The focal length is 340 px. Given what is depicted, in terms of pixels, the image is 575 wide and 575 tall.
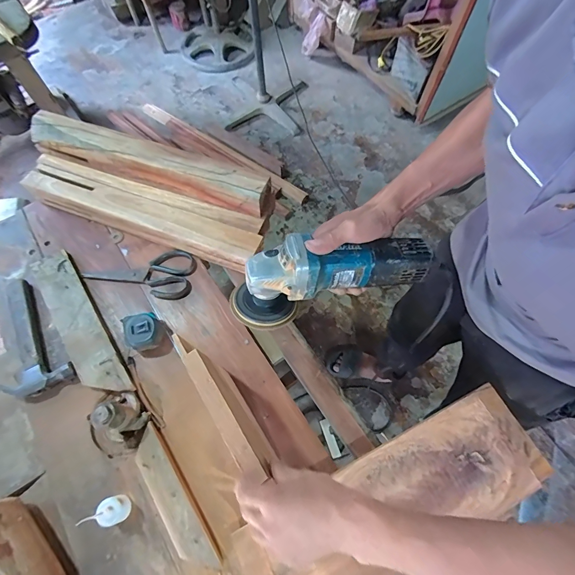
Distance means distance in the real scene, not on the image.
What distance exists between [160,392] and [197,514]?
0.658ft

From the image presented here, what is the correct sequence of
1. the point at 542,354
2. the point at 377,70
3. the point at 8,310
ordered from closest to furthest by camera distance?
the point at 542,354 → the point at 8,310 → the point at 377,70

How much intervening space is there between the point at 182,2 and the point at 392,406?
8.359 feet

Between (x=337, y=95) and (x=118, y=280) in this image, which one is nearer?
(x=118, y=280)

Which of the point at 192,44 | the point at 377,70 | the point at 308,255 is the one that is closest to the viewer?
the point at 308,255

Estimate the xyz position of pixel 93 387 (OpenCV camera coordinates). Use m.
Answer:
(-0.342, 0.177, 0.594)

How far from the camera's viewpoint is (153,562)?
1.614 feet

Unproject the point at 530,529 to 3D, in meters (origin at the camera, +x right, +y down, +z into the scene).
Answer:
(0.197, 0.195, 0.272)

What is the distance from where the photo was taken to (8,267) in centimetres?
70.6

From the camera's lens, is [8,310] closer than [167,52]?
Yes

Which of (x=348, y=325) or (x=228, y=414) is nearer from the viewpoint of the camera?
(x=228, y=414)

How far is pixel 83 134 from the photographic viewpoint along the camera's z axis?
0.681 meters

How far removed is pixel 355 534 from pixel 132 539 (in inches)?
15.08

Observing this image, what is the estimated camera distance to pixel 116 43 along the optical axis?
2111 millimetres

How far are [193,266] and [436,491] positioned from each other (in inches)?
22.61

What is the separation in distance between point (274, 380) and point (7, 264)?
61.6 centimetres

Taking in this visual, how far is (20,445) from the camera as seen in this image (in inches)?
22.25

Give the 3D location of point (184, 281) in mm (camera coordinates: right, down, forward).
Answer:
(-208, -12, 680)

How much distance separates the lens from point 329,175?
5.563 feet

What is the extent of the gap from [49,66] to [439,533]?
2868mm

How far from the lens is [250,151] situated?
1773mm

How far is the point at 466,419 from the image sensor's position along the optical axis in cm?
55.0

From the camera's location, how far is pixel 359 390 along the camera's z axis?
1273 mm
